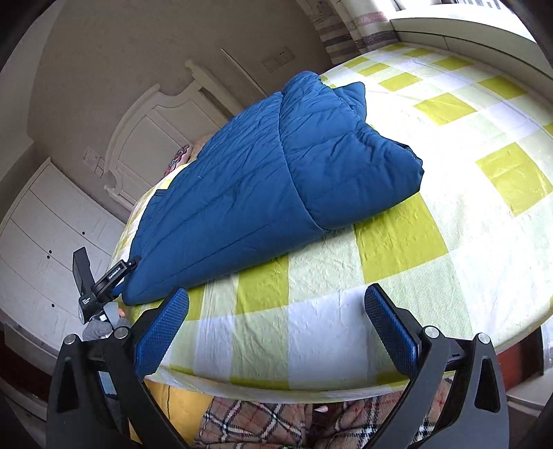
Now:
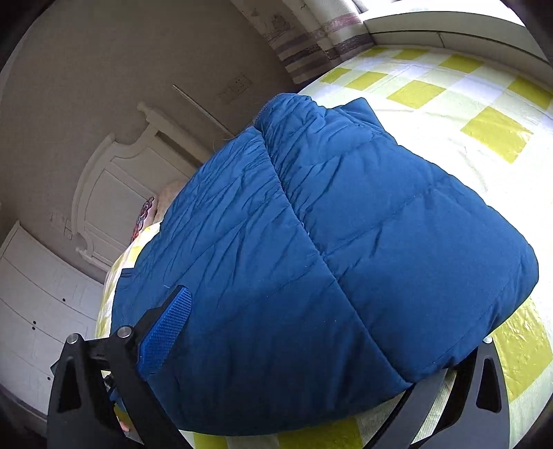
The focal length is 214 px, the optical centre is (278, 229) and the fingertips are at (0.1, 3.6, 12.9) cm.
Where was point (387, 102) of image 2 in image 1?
[376, 86]
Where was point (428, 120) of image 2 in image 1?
[395, 98]
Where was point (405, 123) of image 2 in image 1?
[379, 100]
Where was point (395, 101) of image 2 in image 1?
[382, 85]
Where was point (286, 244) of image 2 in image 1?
[270, 150]
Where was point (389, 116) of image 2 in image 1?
[371, 96]
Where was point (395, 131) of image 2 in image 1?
[369, 105]
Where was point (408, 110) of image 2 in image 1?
[385, 92]
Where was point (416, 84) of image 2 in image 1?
[405, 75]
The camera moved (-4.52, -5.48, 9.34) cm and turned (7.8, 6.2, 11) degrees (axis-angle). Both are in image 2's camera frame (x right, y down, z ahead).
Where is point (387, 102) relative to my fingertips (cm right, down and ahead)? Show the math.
Match in image 1: (376, 86)
Lens distortion: too large to triangulate
Depth by eye: about 18.7 cm
Right of the camera: about 12.3 cm
Down from the camera: about -14.4 cm
Offset = (right, down, depth) - fingertips = (12.3, -14.4, 18.7) - (0.1, 3.6, 12.9) = (12.2, -18.0, 5.8) cm
Is that point where the fingertips would close? no
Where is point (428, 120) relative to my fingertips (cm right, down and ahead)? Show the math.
Match in image 1: (395, 98)
Lens distortion: too large to triangulate
Depth by eye: about 13.8 cm
Right of the camera: about 13.6 cm
Down from the camera: about -9.9 cm
Offset = (right, down, depth) - fingertips = (13.6, -9.9, 13.8) - (0.1, 3.6, 12.9) = (13.5, -13.5, 0.9) cm
Is that point where the fingertips would close? no
